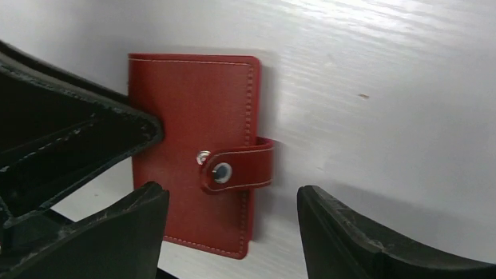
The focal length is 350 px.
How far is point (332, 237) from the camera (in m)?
0.097
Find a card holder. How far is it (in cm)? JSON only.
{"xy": [210, 162], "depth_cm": 16.6}
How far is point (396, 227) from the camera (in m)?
0.164
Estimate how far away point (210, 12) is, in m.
0.181
